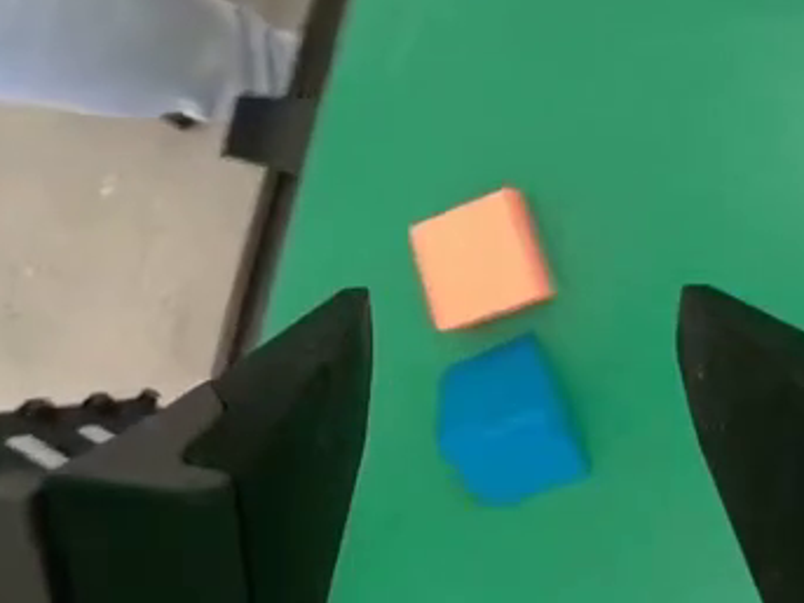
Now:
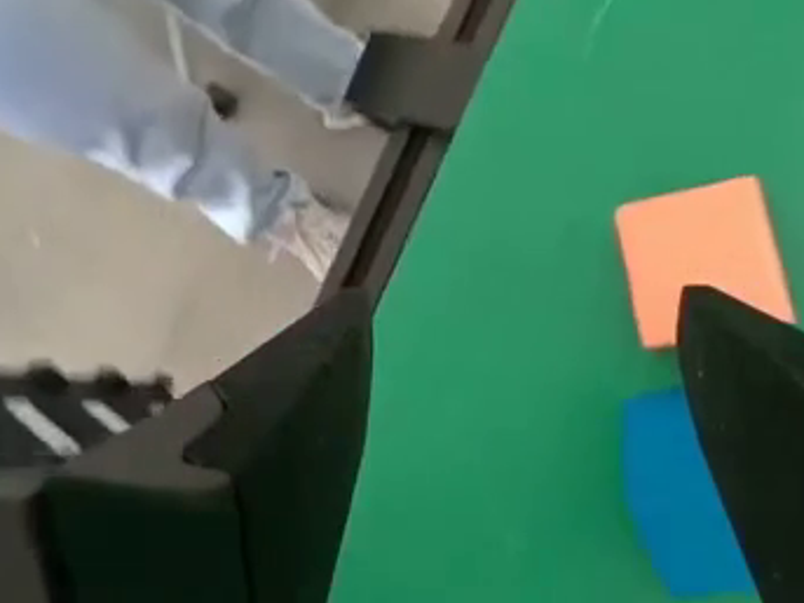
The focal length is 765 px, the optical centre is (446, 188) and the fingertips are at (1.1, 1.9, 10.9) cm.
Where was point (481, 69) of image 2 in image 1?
[315, 118]
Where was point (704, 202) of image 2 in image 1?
[472, 216]
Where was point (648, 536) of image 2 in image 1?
[457, 469]
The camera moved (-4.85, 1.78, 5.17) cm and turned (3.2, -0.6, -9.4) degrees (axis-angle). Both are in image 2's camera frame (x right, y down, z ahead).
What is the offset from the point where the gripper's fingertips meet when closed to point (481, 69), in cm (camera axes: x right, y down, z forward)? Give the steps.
Same point in image 1: (315, 118)
Lens distortion: small
With the camera's turn undone = (315, 118) rotated by (-3.2, 0.6, 9.4) degrees = (333, 141)
Disparity in x = 333 − 481 = -148 px
Pixels from centre = 333 − 446 = -113 px
Depth = (focal length × move right − pixels from centre × move ahead) / disparity = (765 × (-4.85) − (-113) × 5.17) / (-148) = (-3710.25 − (-584.21)) / (-148) = -3126.04 / (-148) = 21.1 cm
Right of the camera = (x − centre x) × depth / focal length = (481 − 446) × 21.1 / 765 = 1.0 cm
Down from the camera = (y − centre y) × depth / focal length = (69 − 188) × 21.1 / 765 = -3.3 cm
From the fingertips = (right, down, depth) − fingertips = (1.0, -3.3, 21.1) − (1.1, 1.9, 10.9) = (-0.1, -5.2, 10.2) cm
Between the fingers? no
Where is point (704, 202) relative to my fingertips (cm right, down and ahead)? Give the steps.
Same point in image 1: (472, 216)
Lens distortion: small
With the camera's turn undone = (472, 216) rotated by (-3.2, 0.6, 9.4) degrees = (472, 263)
Disparity in x = 472 − 704 = -232 px
Pixels from centre = 472 − 446 = 26 px
Depth = (focal length × move right − pixels from centre × move ahead) / disparity = (765 × (-4.85) − 26 × 5.17) / (-232) = (-3710.25 − 134.42) / (-232) = -3844.67 / (-232) = 16.6 cm
Right of the camera = (x − centre x) × depth / focal length = (704 − 446) × 16.6 / 765 = 5.6 cm
Down from the camera = (y − centre y) × depth / focal length = (202 − 188) × 16.6 / 765 = 0.3 cm
From the fingertips = (right, down, depth) − fingertips = (5.6, 0.3, 16.6) − (1.1, 1.9, 10.9) = (4.5, -1.6, 5.7) cm
Between the fingers? no
